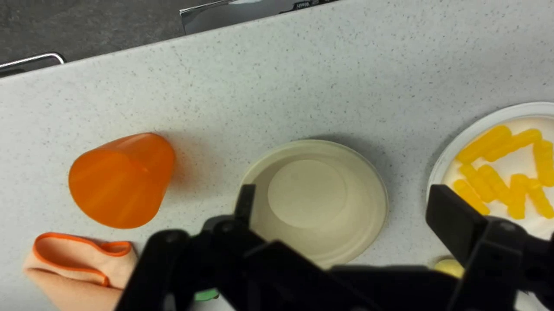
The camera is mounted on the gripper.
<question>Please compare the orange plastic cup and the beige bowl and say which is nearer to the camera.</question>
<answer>the orange plastic cup</answer>
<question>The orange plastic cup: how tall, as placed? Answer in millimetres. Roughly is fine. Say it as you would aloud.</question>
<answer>eighty-two millimetres</answer>
